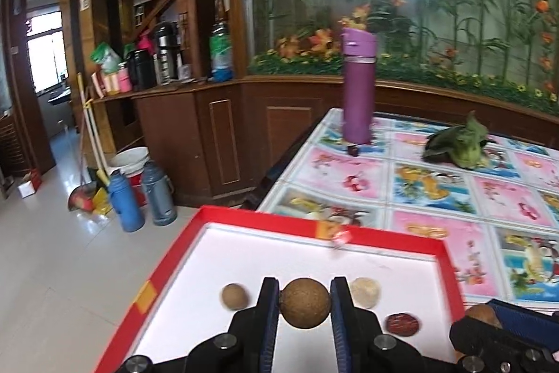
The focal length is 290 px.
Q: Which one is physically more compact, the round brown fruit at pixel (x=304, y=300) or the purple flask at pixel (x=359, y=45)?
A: The round brown fruit
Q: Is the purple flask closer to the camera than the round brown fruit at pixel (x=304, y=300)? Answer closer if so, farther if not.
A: Farther
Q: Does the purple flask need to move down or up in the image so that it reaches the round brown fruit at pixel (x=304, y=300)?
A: Down
